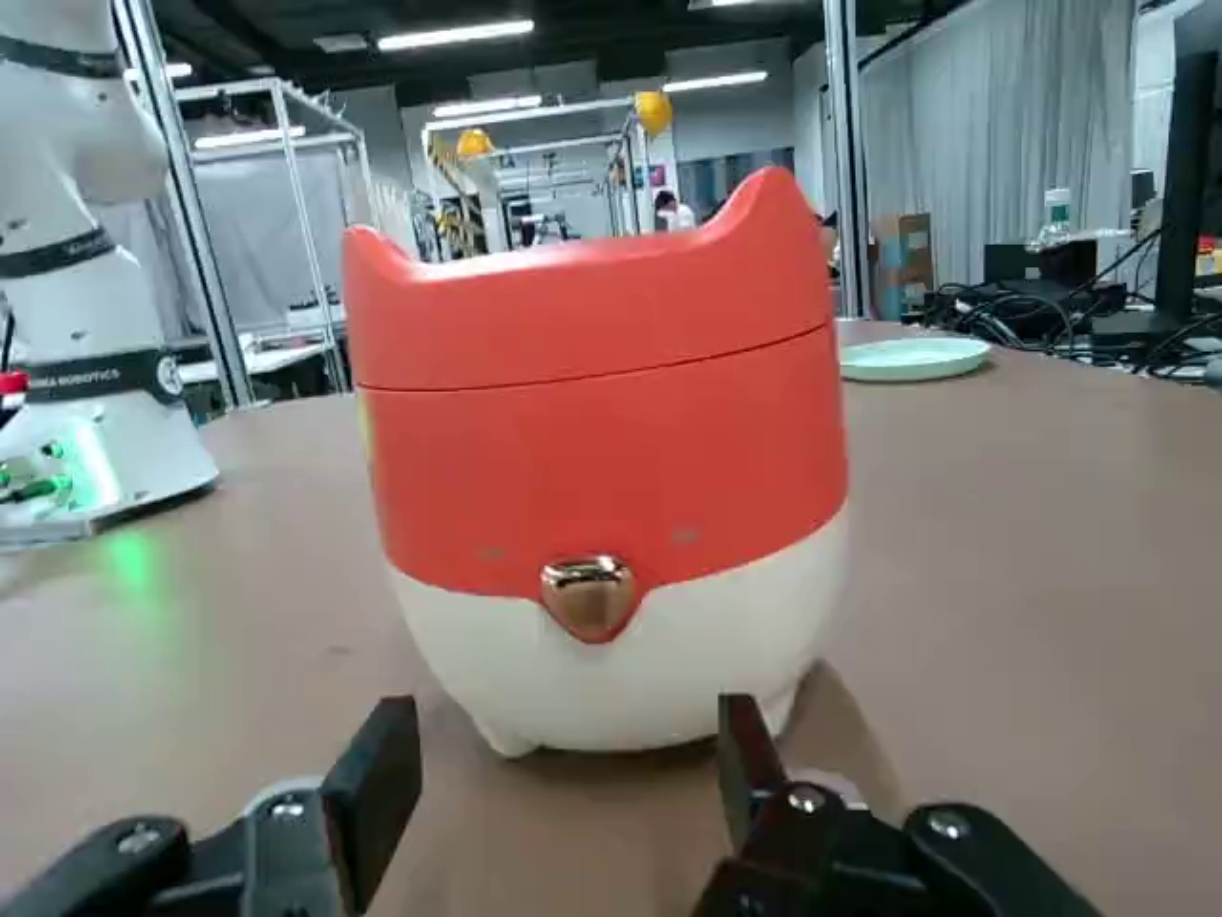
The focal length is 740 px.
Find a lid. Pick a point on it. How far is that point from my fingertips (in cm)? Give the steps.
Where the fingertips would meet: at (573, 721), depth ~ 15.6 cm
Lid: at (579, 310), depth ~ 19.3 cm
Ahead = object depth - fingertip depth = 19.3 - 15.6 = 3.7 cm
Right of the fingertips ~ 0.0 cm
Down from the fingertips ~ -9.4 cm
Straight-line distance = sqrt(ahead**2 + right**2 + down**2) = sqrt(3.7**2 + 0.0**2 + (-9.4)**2) = 10.1 cm
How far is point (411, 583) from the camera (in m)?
0.240
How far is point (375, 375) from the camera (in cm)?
22.1
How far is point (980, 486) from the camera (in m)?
0.489
